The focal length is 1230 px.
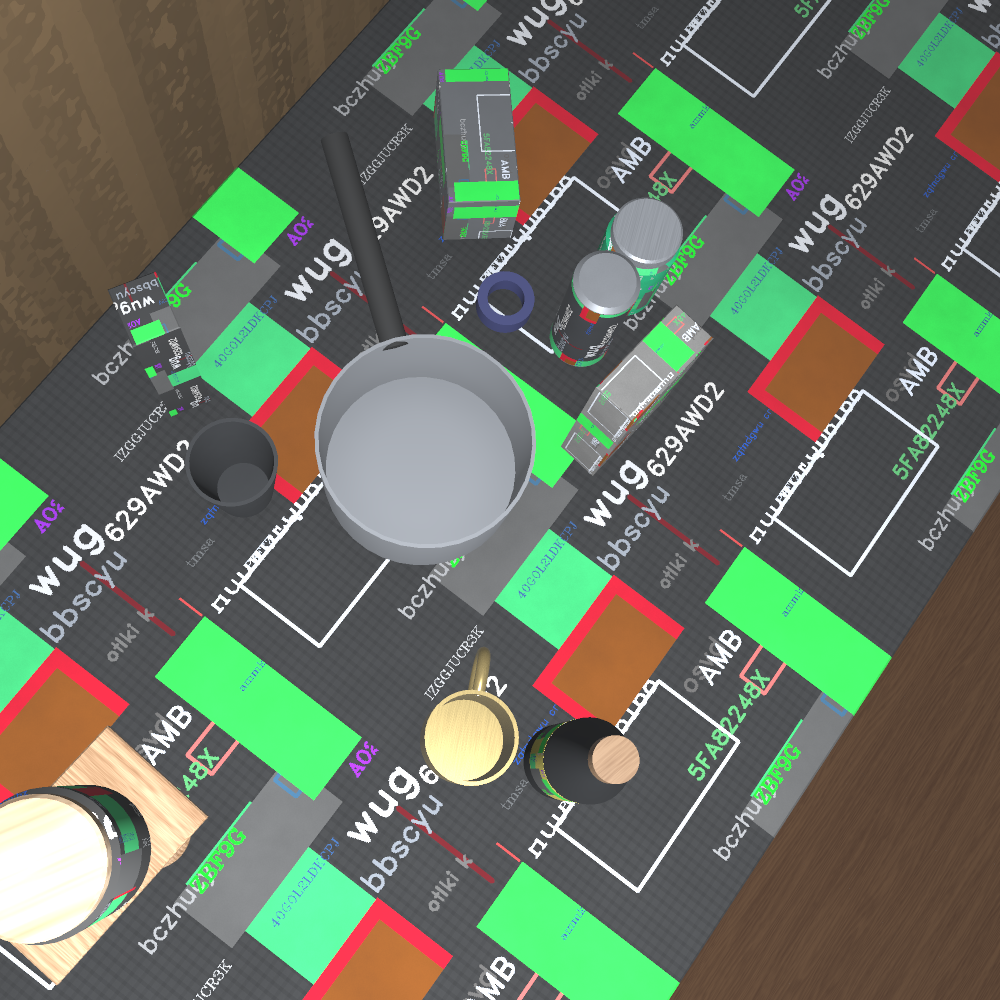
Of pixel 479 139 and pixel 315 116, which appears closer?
pixel 479 139

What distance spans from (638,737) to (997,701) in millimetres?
1230

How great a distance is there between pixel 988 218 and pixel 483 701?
2.141ft

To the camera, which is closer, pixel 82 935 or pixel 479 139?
pixel 82 935

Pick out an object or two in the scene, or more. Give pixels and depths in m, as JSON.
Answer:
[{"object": "mug", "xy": [470, 732], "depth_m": 0.989}, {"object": "box", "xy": [635, 389], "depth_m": 0.890}]

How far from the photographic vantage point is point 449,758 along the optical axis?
3.224 feet

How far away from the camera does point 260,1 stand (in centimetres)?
151.1

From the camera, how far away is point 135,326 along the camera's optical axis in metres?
0.85

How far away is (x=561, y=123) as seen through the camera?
1117 millimetres

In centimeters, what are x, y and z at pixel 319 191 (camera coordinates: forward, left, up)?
(107.9, 15.8, 27.1)

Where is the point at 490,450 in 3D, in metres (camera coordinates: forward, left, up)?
(1.040, 0.008, 0.042)

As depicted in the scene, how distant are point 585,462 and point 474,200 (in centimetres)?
23.5

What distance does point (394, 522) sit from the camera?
101.9 centimetres

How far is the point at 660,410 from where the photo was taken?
106.8 centimetres

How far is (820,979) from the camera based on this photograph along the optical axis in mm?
1886

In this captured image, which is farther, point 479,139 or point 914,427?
point 914,427

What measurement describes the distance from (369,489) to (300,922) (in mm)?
346

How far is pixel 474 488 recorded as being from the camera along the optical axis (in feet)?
3.39
